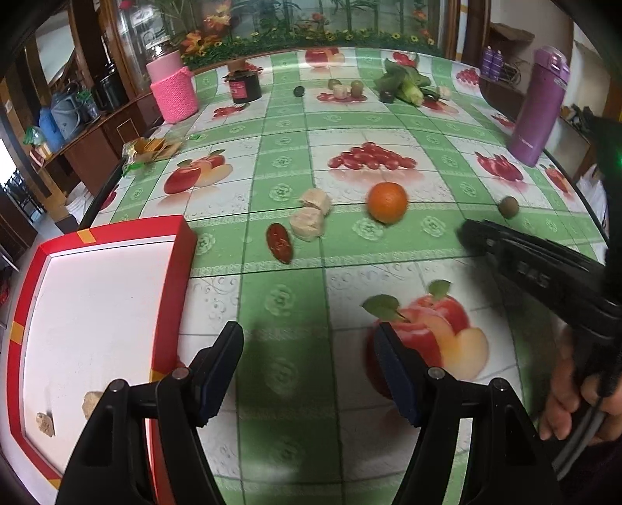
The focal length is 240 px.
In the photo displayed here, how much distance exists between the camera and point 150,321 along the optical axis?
5.67 inches

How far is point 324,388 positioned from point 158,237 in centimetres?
17.6

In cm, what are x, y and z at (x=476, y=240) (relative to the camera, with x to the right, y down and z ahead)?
(12.5, -1.6, 14.7)

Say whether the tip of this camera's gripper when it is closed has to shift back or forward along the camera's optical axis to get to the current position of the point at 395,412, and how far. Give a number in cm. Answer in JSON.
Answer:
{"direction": "back", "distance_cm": 1.9}

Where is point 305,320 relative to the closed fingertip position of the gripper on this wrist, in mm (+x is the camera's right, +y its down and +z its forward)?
(-2, 1, 15)

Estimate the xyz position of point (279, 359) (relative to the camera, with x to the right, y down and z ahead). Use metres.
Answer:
(-0.017, 0.057, 0.133)

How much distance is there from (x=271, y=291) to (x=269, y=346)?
3.7cm

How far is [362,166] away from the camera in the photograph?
0.222m

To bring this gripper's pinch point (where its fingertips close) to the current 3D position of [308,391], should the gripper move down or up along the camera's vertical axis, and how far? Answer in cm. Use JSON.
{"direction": "down", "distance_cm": 3.8}

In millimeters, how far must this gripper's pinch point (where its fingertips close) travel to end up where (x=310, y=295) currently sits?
27

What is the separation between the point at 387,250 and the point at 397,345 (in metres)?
0.092

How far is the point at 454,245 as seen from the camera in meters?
0.167

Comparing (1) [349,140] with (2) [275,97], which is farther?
(2) [275,97]

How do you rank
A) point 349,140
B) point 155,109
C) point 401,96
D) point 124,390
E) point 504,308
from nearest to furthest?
1. point 124,390
2. point 504,308
3. point 349,140
4. point 401,96
5. point 155,109

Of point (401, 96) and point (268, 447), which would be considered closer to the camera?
point (268, 447)

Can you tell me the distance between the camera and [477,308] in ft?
0.451

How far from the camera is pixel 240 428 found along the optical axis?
111mm

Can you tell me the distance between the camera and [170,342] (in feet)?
0.425

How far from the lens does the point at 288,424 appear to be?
112 millimetres

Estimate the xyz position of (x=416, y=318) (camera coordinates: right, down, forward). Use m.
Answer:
(0.068, 0.036, 0.139)

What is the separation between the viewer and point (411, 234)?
17.6cm

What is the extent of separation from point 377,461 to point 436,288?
0.119 metres

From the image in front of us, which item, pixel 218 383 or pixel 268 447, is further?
pixel 268 447

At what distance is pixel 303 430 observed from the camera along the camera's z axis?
0.110 meters

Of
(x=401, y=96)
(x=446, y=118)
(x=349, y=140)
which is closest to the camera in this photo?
(x=349, y=140)

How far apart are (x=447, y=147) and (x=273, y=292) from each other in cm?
27.8

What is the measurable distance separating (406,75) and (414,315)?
0.412 metres
